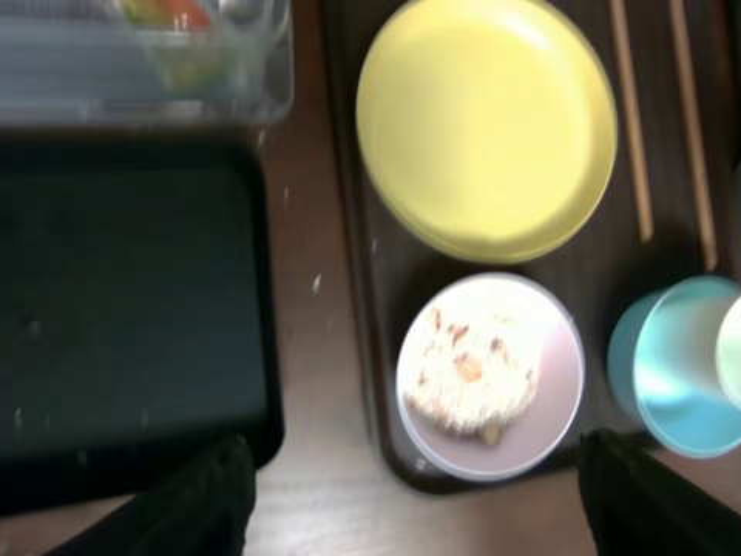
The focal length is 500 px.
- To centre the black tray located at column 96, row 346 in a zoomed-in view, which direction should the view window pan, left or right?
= left
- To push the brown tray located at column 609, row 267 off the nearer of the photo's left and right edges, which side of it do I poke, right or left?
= left
